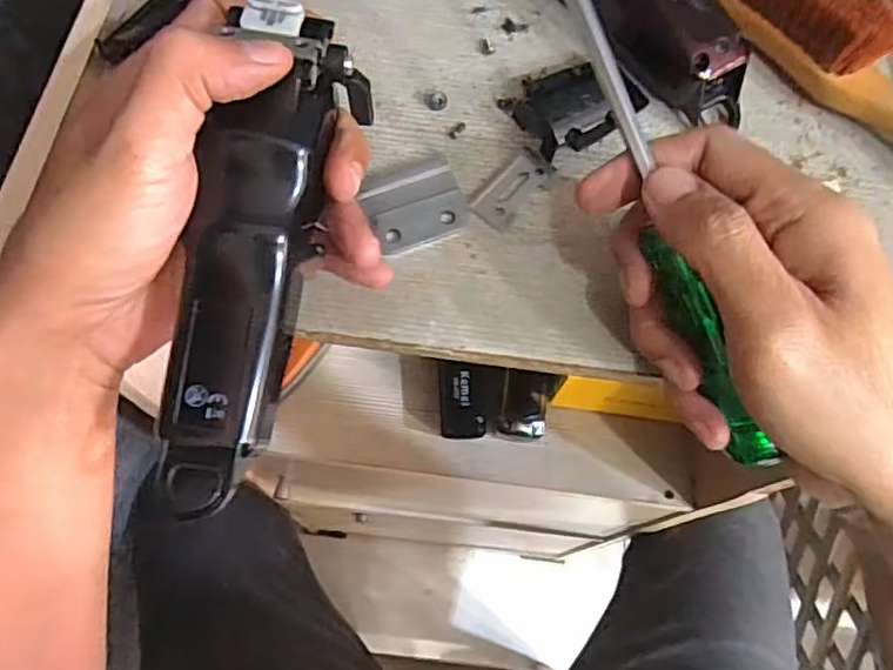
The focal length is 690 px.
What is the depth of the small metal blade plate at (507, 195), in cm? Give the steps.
Endpoints: (540, 157), (482, 220)
Actual size ≈ 3.6 cm
Size in pixels = √((540 − 482)² + (220 − 157)²) = 86 px
Distance from the camera = focal length × actual size / size in pixels = 690 × 3.6 / 86 = 28.9 cm
